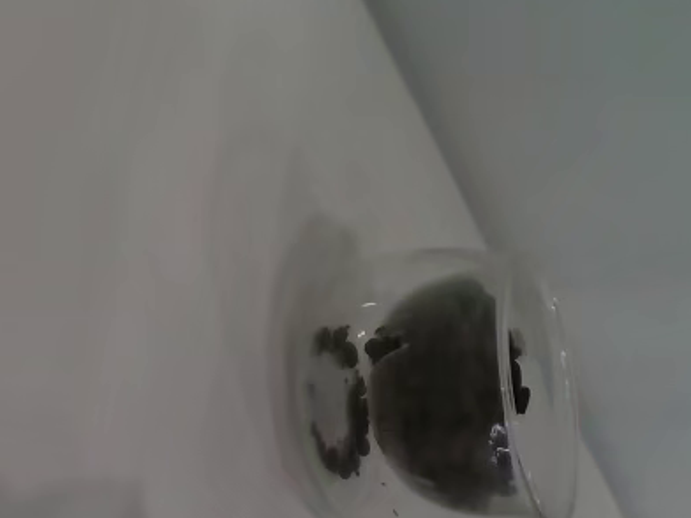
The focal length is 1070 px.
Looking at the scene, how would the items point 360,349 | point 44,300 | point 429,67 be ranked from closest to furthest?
point 44,300
point 360,349
point 429,67

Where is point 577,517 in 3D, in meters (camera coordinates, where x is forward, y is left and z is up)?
(0.721, -0.150, -0.168)

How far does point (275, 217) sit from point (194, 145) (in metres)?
0.053

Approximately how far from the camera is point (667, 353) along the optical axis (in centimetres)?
66.4

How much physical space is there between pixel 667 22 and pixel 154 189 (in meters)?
0.276

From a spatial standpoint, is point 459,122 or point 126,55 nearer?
point 126,55

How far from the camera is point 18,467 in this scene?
225mm

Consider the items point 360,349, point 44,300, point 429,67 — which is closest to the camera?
point 44,300

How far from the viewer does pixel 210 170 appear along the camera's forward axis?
31.9 centimetres

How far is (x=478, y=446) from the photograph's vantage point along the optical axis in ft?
1.046

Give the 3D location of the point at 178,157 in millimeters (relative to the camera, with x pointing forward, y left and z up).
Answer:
(303, 47, 29)

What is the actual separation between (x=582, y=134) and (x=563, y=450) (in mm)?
202

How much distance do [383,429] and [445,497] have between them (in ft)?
0.089

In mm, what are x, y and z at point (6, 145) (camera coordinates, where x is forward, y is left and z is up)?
(234, 75, 25)

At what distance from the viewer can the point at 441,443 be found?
1.061ft

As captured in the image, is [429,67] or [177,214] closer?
[177,214]

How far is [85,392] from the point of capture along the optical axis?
0.249 meters

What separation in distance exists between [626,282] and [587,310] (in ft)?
0.116

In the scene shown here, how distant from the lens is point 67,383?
243 millimetres

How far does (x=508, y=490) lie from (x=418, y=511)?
3.5 centimetres

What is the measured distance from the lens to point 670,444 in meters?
0.743

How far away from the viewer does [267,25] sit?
0.372m

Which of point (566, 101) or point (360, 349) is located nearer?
point (360, 349)
